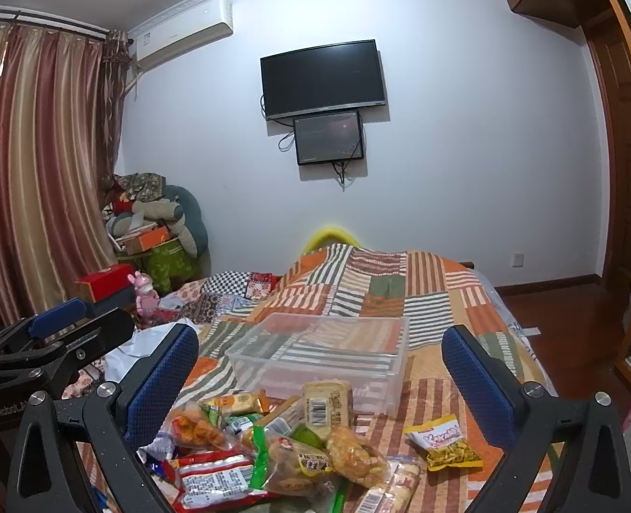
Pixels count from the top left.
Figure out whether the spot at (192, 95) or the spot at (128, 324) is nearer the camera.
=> the spot at (128, 324)
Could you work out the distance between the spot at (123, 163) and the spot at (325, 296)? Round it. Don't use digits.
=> two hundred nineteen centimetres
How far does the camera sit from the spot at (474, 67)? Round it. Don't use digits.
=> one hundred thirty centimetres
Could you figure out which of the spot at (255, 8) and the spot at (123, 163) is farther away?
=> the spot at (123, 163)
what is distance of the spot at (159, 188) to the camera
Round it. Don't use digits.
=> one hundred eighty-four centimetres
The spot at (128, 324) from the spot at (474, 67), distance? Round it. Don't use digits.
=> one hundred ninety-nine centimetres
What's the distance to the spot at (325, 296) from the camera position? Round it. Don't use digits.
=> seventy-eight centimetres
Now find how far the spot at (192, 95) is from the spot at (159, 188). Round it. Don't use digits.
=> seventy-two centimetres
